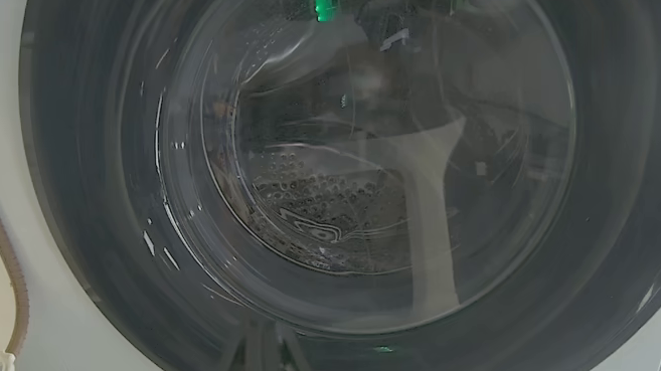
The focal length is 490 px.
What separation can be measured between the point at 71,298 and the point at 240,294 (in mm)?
185

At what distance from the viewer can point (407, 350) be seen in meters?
0.419

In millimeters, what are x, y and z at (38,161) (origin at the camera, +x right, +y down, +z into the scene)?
(-228, -22, 367)

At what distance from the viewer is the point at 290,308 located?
430 mm

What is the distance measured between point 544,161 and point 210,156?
0.258m

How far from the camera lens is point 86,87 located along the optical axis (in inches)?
13.68

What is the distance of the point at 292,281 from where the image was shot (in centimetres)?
44.2

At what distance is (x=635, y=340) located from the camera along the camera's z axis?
45.1 cm

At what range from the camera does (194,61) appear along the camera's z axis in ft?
1.254

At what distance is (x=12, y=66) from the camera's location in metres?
0.377

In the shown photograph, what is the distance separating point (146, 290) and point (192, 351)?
68mm

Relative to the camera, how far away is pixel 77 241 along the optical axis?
387 mm

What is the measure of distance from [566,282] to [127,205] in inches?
13.76

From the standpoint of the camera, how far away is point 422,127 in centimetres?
41.6

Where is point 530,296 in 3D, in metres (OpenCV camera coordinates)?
(0.158, 0.089, 0.409)

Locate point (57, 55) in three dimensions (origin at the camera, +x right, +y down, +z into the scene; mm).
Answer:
(-189, -92, 338)

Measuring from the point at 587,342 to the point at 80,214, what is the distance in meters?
0.408

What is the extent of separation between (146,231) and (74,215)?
61 millimetres
